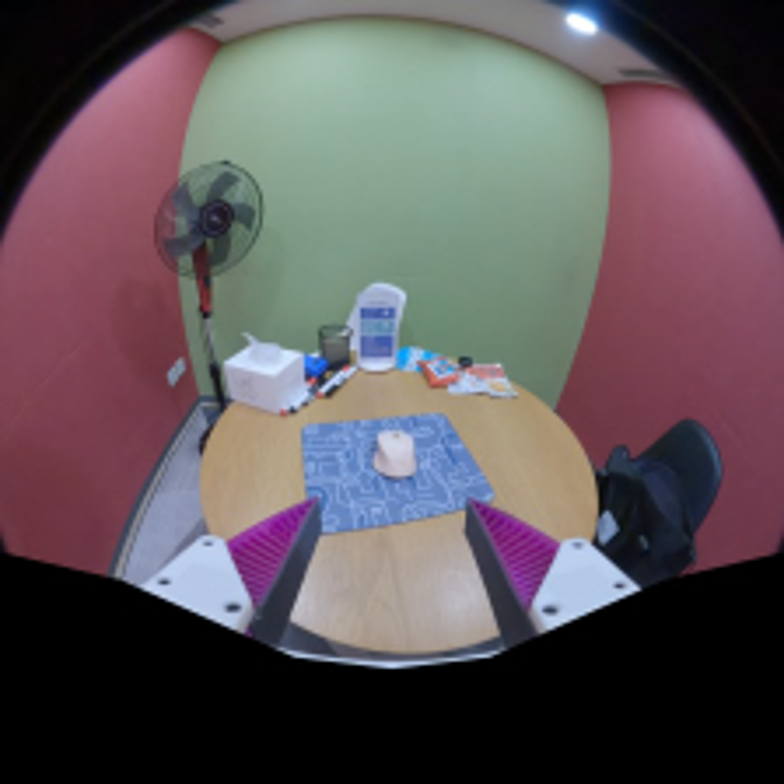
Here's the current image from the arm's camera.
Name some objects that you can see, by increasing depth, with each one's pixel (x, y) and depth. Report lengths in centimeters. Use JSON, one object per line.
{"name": "blue patterned placemat", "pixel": [337, 474], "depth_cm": 48.9}
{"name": "white tissue box", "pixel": [278, 383], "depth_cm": 58.3}
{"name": "black pedestal fan", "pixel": [208, 222], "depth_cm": 75.9}
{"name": "orange snack packet", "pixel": [439, 372], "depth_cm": 78.0}

